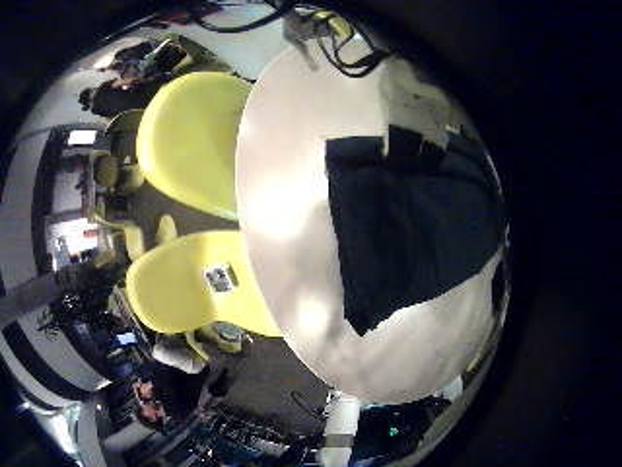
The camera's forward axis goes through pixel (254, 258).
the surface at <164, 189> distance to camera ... 27.8 centimeters
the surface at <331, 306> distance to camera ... 19.3 centimeters
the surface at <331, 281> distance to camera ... 18.6 centimeters
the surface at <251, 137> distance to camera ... 18.7 centimeters
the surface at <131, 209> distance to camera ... 204.6 centimeters
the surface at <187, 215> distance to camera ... 140.3 centimeters
